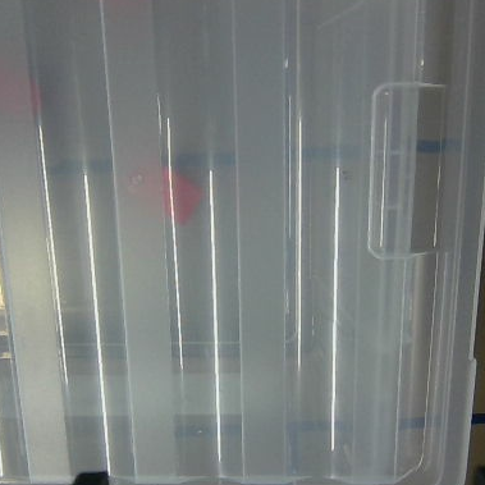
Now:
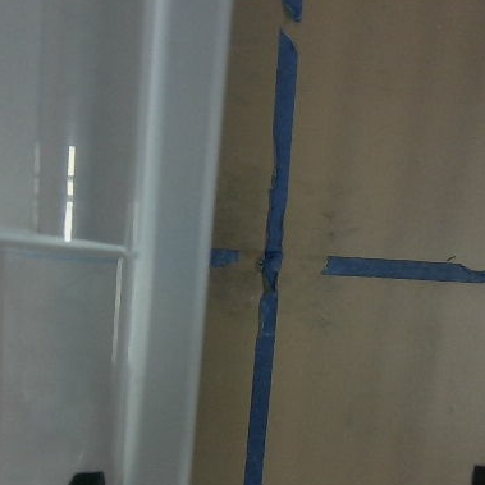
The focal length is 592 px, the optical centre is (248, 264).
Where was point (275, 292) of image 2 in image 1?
out of view
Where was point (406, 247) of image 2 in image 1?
out of view
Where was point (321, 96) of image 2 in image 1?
out of view
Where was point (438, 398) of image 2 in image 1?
out of view
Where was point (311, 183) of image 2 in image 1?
out of view
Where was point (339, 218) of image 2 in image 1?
out of view
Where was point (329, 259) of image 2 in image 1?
out of view
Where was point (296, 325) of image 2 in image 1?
out of view
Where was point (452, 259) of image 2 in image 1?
out of view
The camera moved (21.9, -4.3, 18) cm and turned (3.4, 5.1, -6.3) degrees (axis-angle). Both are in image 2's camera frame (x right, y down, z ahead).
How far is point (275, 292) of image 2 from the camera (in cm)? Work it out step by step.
Match in image 1: out of view, so can't triangulate
Depth ≈ 31.7 cm
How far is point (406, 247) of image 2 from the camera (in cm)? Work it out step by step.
Match in image 1: out of view, so can't triangulate
Depth ≈ 31.6 cm
